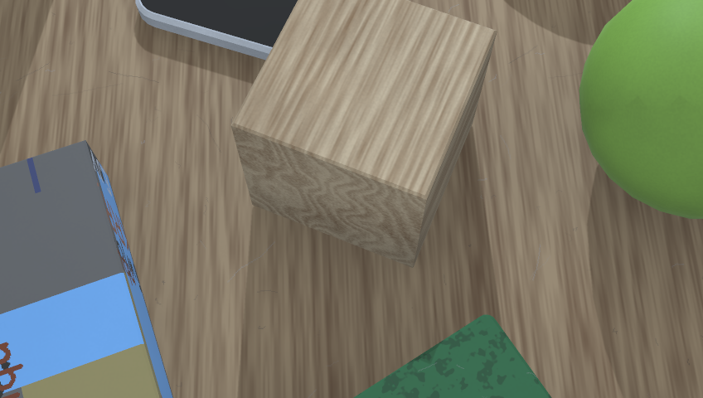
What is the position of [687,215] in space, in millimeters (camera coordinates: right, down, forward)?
(102, 5, 264)

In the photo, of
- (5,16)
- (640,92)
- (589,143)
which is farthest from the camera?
(5,16)

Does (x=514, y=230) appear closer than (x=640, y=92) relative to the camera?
No

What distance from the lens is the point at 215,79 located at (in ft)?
1.020

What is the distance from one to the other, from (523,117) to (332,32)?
87 millimetres

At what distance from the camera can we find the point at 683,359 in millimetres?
271

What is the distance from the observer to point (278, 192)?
271mm

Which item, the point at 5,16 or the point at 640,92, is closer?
the point at 640,92

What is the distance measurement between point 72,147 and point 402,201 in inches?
4.11

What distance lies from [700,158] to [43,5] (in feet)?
0.767

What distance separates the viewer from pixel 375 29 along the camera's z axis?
0.824 ft

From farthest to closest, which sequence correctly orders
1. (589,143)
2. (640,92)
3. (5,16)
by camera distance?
(5,16)
(589,143)
(640,92)

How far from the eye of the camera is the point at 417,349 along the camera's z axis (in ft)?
0.894

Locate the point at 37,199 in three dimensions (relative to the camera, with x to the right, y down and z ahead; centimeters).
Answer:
(-9.3, 0.0, 26.0)

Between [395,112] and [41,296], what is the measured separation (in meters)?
0.113

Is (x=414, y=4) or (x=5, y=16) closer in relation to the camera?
(x=414, y=4)

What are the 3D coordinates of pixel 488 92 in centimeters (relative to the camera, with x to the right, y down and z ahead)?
(4.8, -3.8, 30.9)

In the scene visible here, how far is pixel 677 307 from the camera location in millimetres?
278

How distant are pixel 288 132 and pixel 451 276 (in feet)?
0.258

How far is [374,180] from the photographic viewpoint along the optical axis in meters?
0.233

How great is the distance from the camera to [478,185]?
0.294 meters

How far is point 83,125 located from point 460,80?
13.7cm

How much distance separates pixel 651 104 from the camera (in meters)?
0.242
